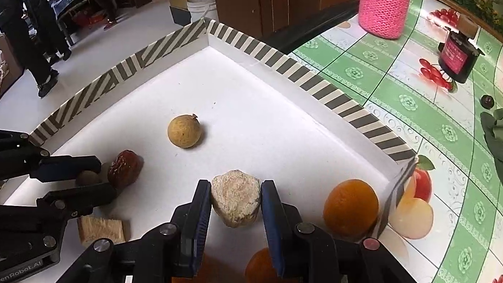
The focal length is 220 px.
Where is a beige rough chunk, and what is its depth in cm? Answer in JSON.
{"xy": [235, 189], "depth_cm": 11.2}
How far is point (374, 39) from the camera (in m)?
0.25
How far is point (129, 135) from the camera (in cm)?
17.3
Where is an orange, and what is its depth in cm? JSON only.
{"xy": [352, 206], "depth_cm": 10.0}
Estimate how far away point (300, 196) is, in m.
0.13
